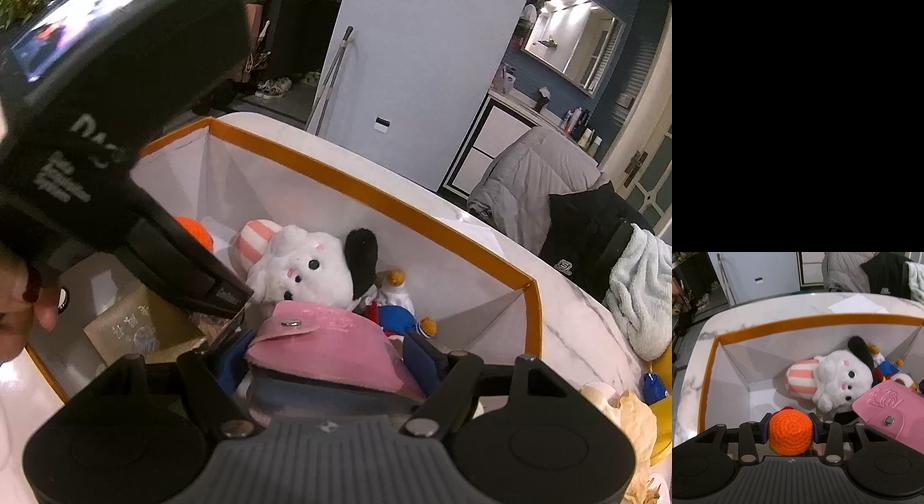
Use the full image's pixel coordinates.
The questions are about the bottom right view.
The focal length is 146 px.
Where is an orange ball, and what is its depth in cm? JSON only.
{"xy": [790, 432], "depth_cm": 9.9}
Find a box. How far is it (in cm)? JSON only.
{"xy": [810, 320], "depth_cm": 14.5}
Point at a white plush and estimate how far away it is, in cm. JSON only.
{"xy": [840, 378], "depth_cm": 15.3}
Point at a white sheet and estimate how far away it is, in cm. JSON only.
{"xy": [857, 303], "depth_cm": 32.6}
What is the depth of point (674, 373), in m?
1.29
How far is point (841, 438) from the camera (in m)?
0.08
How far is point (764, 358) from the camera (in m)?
0.19
